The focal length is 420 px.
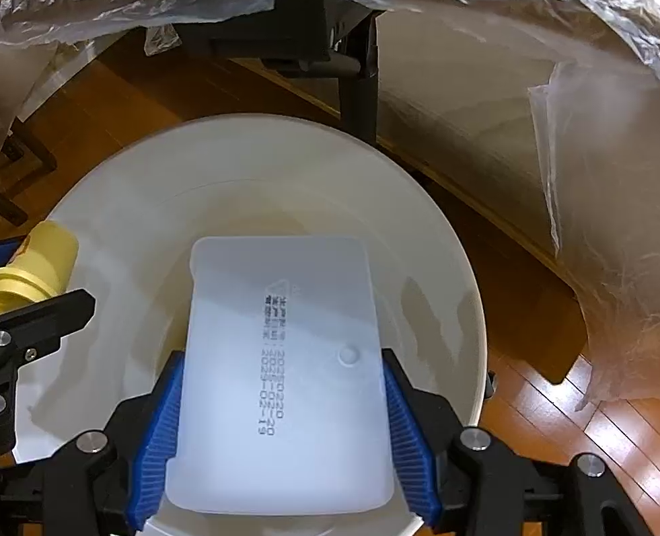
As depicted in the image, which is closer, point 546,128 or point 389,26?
point 546,128

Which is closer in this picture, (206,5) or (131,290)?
(206,5)

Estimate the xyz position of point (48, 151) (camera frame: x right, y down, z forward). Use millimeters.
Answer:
(-964, -407, 1152)

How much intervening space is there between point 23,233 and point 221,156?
1224mm

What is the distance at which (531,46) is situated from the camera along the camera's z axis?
0.07m

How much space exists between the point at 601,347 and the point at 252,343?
49.7 centimetres

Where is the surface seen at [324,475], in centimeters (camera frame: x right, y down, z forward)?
(0.0, 4.7, 8.7)

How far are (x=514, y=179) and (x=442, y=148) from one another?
135mm

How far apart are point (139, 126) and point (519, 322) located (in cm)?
126.1

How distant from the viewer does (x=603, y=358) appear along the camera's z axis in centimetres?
43.2

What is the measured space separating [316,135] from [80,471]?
20.8 cm

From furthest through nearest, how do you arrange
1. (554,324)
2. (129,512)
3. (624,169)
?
(554,324)
(624,169)
(129,512)

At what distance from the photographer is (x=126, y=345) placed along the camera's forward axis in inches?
11.93

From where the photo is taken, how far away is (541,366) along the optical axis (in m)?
0.85

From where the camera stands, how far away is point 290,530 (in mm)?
217

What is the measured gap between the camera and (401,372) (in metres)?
0.10

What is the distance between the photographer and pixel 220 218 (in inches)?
12.02

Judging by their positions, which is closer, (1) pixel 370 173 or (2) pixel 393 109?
(1) pixel 370 173

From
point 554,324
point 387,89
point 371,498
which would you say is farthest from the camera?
point 554,324

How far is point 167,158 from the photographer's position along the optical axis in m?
0.26

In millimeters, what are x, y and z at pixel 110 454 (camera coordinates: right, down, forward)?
(-42, 38, 68)

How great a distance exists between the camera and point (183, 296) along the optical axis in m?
0.35

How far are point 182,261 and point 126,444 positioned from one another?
0.27 metres
